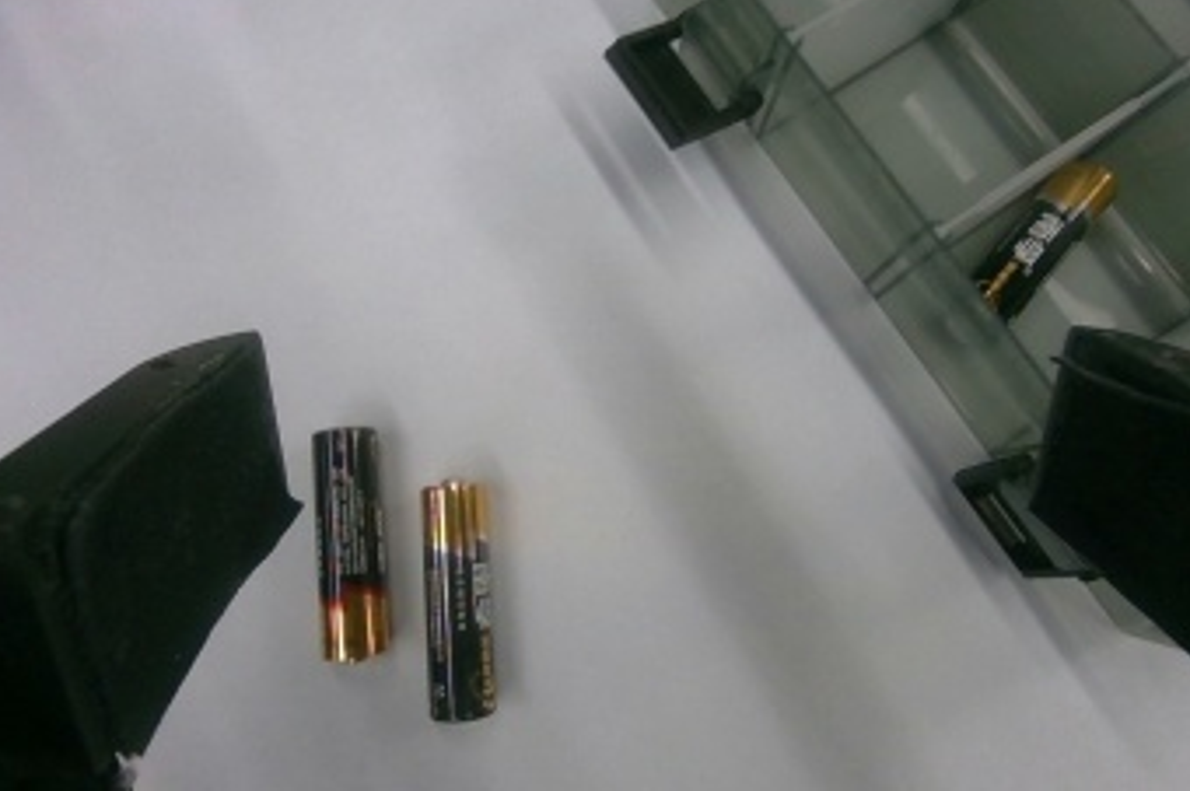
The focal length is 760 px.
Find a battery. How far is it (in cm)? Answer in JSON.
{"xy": [456, 502], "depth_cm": 16.3}
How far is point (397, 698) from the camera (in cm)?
16.6
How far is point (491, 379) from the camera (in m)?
0.18
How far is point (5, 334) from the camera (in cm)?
18.4
